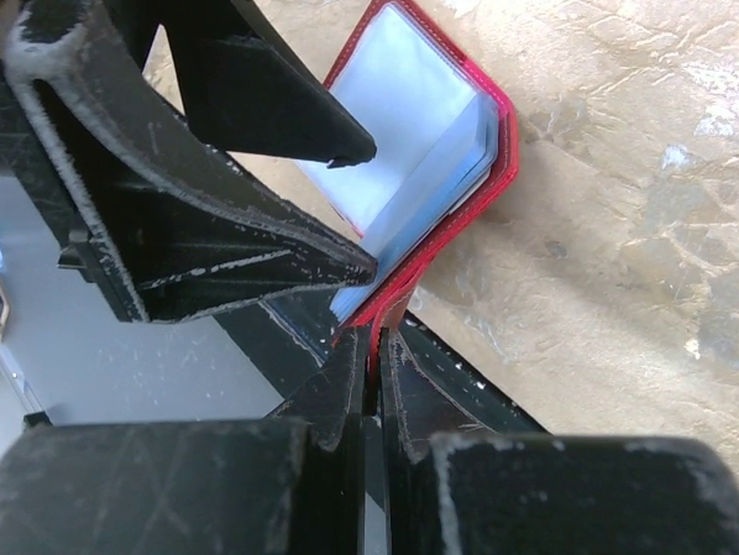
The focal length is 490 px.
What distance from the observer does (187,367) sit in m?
0.40

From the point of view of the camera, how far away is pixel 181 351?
39.8 centimetres

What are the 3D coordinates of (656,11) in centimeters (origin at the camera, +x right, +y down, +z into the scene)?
(9.9, -9.2, 16.4)

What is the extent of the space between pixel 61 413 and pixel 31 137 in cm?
64.8

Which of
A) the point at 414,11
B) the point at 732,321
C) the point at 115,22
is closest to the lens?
the point at 115,22

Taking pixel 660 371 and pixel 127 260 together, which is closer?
pixel 127 260

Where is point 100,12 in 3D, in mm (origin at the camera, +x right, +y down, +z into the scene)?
(-50, -49, 91)

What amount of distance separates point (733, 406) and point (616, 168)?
3.78 inches

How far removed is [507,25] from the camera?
0.643 ft

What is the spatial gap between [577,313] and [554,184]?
0.177 feet

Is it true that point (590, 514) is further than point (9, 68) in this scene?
No

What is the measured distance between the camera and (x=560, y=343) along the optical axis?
20.6cm

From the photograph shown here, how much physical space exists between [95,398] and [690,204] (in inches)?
22.74

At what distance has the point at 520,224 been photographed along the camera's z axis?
20.8 cm

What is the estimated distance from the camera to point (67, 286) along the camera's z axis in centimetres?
52.8

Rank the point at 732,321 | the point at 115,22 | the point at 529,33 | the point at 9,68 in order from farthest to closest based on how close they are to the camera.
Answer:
the point at 529,33
the point at 732,321
the point at 115,22
the point at 9,68

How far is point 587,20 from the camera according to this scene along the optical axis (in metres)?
0.18

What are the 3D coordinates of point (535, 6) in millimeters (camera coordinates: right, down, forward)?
(65, -106, 188)

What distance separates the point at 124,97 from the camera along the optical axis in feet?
0.32

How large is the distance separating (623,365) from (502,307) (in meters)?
0.06

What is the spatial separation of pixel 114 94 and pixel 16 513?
0.09 meters

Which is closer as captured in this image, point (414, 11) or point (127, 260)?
point (127, 260)

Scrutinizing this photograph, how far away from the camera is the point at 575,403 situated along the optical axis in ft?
0.68
